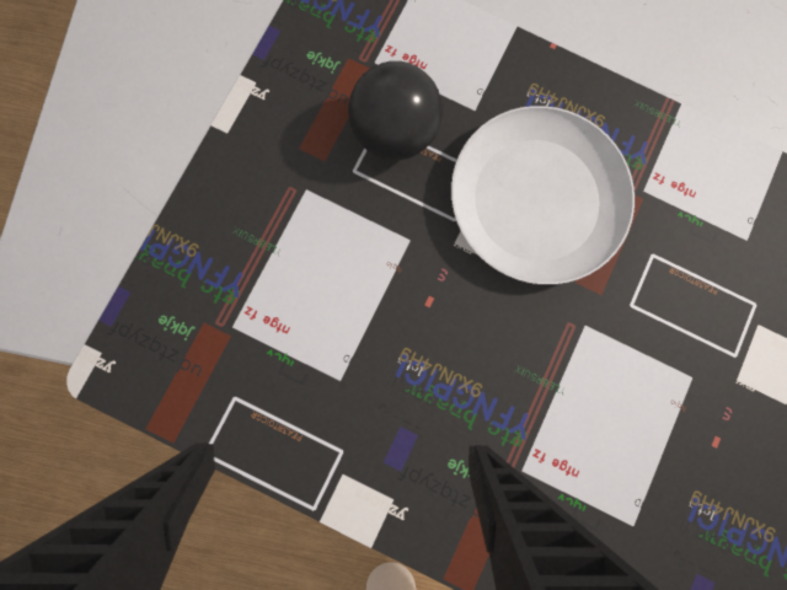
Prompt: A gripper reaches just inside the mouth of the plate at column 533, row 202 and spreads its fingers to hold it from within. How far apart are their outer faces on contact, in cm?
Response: 13.2

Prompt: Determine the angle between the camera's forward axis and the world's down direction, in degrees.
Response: 8

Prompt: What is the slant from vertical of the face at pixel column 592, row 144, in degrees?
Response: 53

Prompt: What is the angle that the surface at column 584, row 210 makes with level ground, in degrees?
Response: 0

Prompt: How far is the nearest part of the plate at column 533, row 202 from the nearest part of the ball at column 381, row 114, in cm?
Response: 2.2

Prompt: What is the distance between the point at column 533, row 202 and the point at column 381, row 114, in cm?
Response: 13.5

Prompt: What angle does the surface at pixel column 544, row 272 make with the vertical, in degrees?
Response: 56

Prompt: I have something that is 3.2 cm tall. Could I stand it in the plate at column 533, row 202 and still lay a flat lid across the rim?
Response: no

